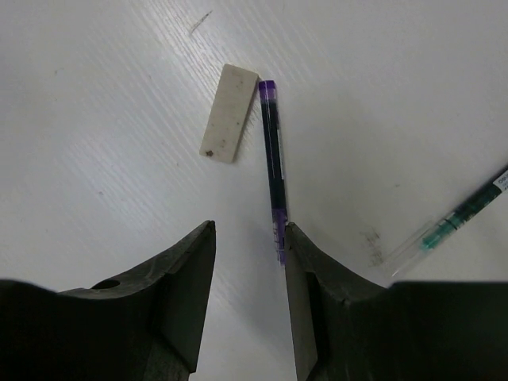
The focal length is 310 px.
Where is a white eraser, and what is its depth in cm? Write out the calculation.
Location: (236, 83)
Endpoints: (216, 159), (241, 69)
Apparent size = sqrt((241 - 216)^2 + (159 - 69)^2) = 93 px
Physical size: about 5.3 cm
Depth = focal length * physical size / apparent size = 310 * 5.3 / 93 = 17.7 cm
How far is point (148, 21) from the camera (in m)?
0.181
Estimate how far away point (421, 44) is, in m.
0.176
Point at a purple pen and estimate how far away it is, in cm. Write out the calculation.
Location: (267, 86)
Endpoints: (266, 81), (284, 261)
Apparent size = sqrt((284 - 266)^2 + (261 - 81)^2) = 181 px
Physical size: about 11.3 cm
Depth = focal length * physical size / apparent size = 310 * 11.3 / 181 = 19.4 cm
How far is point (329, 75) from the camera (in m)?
0.182
